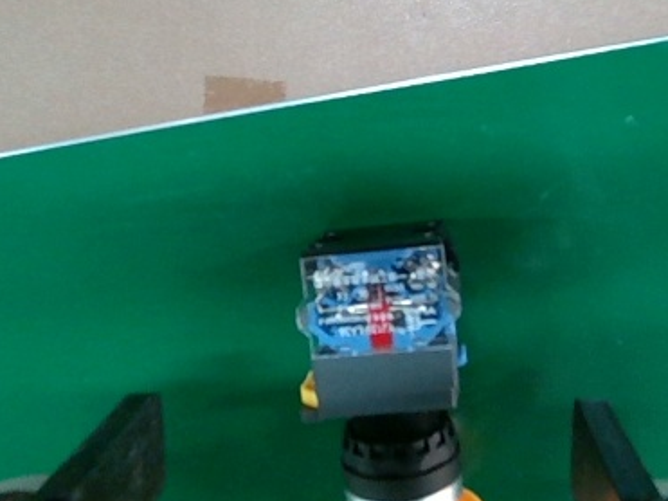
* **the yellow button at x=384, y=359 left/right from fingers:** Right: 0.1 inches
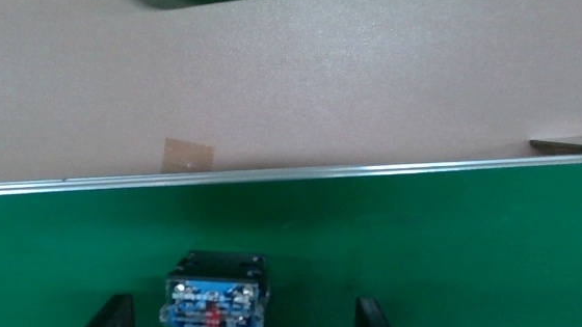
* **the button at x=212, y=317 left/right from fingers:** Left: 0.4 inches
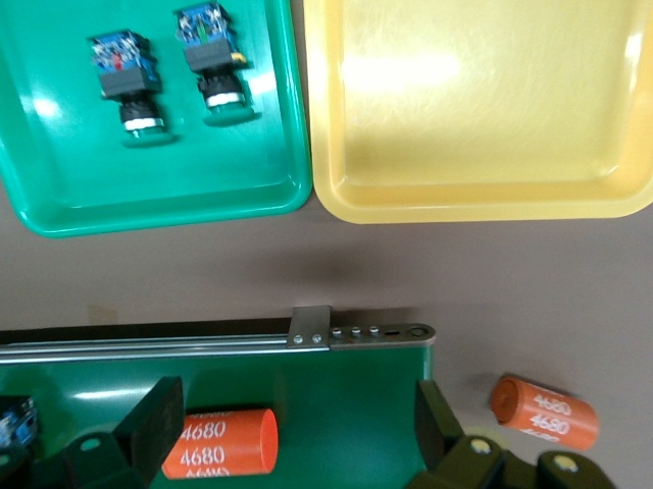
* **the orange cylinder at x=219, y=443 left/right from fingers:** Left: 2.9 inches
